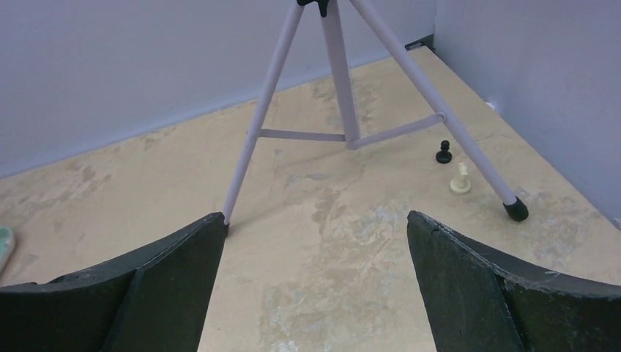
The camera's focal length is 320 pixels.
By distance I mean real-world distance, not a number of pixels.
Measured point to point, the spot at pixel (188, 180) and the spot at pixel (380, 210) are 31.7 centimetres apart.
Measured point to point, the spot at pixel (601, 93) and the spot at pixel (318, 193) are 33.6 centimetres apart.
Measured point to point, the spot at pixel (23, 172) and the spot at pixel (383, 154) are 72.7 centimetres apart.
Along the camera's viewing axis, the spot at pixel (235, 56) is 60.8 centimetres out.
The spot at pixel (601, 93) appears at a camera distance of 32.7 centimetres.
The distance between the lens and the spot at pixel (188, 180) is 52.4 centimetres.
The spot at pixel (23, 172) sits 64.8 centimetres from the camera.
